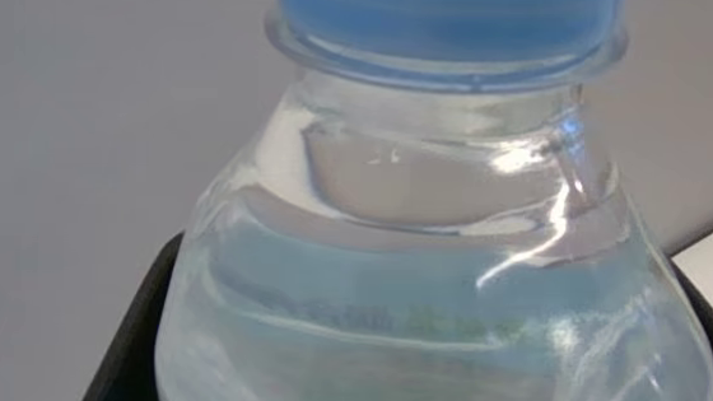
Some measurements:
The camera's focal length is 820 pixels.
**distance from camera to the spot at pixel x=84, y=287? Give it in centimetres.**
Around 22.9 centimetres

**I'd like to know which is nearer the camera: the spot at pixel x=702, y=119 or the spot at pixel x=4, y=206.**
The spot at pixel x=4, y=206

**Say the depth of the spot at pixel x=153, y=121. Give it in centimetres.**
Around 22.3 centimetres

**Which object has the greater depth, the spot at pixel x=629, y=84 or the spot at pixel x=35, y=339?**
The spot at pixel x=629, y=84

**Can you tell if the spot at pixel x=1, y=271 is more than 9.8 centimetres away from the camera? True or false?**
True

